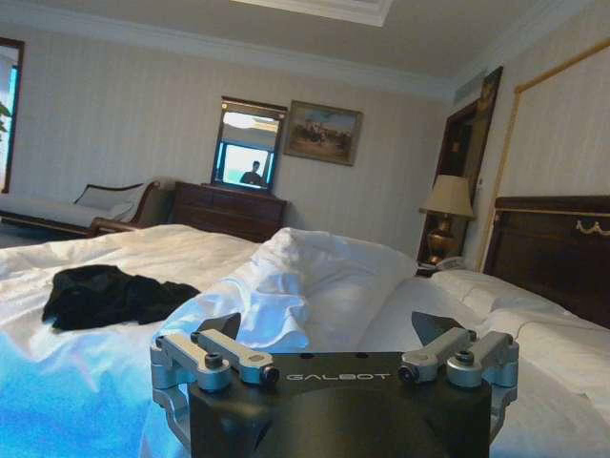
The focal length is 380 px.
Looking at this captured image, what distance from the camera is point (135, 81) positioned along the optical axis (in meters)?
4.246

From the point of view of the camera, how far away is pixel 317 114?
421.3cm

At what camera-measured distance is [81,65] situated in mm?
4251

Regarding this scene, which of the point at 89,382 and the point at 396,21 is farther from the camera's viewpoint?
the point at 396,21

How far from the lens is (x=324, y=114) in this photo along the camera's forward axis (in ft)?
13.816

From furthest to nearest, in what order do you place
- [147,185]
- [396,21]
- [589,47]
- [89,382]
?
[147,185]
[396,21]
[589,47]
[89,382]

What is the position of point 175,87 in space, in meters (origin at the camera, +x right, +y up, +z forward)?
(-1.462, 1.649, 4.236)

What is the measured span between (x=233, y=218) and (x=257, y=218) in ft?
0.840

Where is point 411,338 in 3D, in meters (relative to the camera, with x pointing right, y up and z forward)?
(0.340, -0.337, 1.204)

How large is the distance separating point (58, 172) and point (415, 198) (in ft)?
13.569

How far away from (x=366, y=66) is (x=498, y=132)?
73.10 inches

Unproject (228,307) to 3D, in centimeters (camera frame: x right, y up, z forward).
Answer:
(-14.9, -14.4, 72.9)

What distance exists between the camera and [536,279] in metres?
1.999

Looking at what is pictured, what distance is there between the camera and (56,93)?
4288 millimetres

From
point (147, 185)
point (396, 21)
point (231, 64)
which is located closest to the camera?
point (396, 21)

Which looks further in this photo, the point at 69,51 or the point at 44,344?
the point at 69,51

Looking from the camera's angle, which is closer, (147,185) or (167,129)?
(147,185)

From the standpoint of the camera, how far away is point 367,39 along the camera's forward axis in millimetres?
3510

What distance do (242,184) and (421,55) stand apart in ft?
7.490

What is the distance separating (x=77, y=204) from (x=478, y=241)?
4.054 metres

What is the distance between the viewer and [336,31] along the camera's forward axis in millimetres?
3491

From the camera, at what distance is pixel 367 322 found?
1155 millimetres

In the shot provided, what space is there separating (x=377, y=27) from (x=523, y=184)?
1887 millimetres
